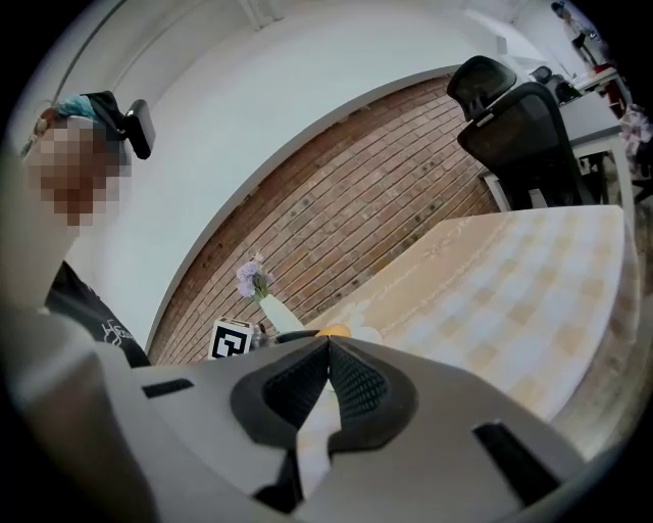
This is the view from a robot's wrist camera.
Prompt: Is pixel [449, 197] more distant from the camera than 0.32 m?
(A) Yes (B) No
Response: (A)

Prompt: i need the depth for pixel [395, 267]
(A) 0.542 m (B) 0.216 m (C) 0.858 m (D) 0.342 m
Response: (A)

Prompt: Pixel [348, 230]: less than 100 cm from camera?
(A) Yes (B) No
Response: (A)

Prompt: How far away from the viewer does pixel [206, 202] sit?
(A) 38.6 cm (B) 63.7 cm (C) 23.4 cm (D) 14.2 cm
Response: (B)

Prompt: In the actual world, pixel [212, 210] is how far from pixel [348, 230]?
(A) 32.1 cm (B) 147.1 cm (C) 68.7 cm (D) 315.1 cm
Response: (C)

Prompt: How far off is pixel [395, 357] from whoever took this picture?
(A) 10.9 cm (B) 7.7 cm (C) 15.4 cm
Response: (B)

